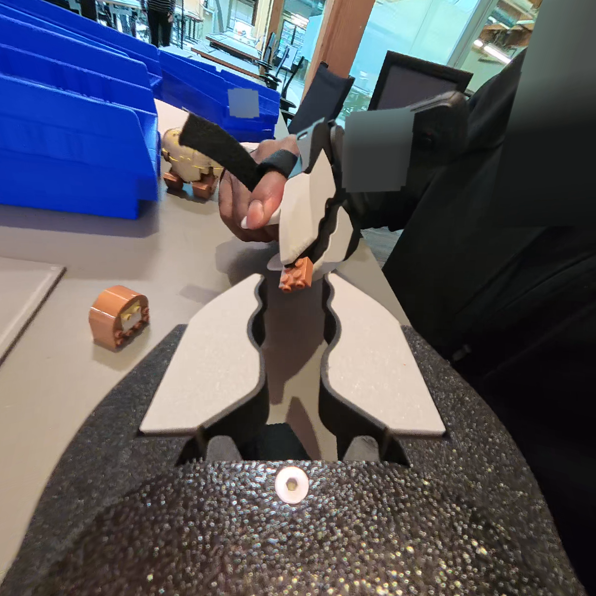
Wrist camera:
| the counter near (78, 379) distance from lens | 0.155 metres. |
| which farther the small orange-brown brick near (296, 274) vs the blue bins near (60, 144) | The blue bins. |
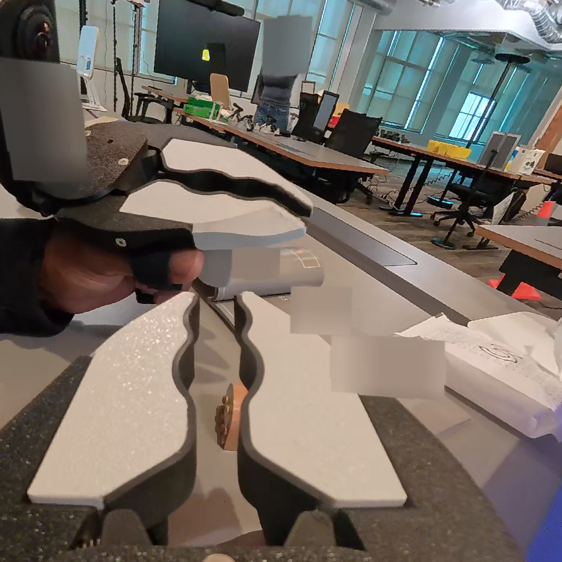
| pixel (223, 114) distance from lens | 3.743 metres. |
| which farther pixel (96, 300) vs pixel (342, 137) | Pixel (342, 137). |
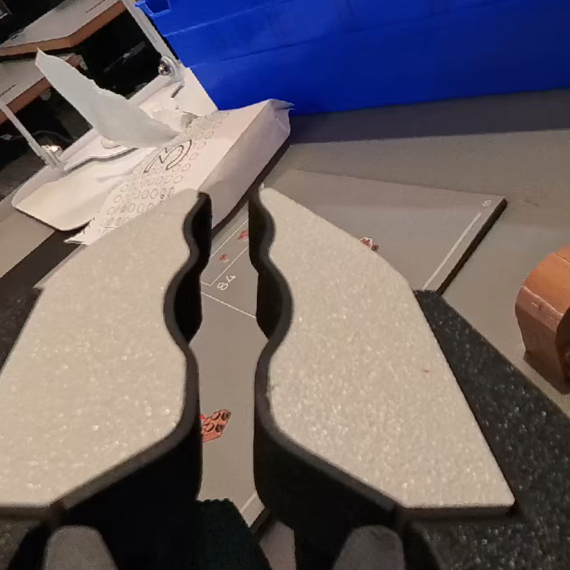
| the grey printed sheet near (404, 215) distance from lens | 0.254 metres. |
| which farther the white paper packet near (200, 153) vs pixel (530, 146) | The white paper packet near (200, 153). |
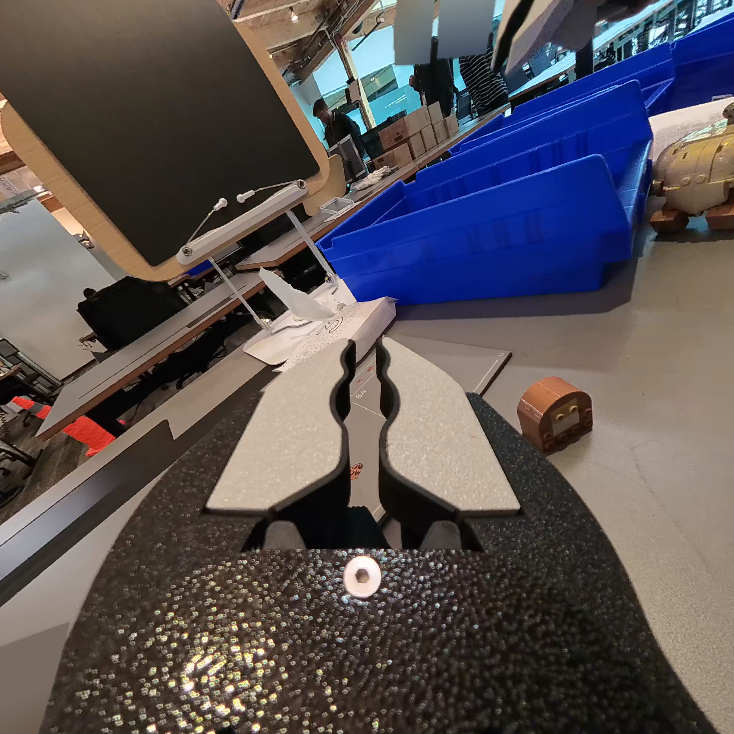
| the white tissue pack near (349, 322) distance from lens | 0.332 metres. |
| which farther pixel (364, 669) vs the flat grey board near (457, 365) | The flat grey board near (457, 365). |
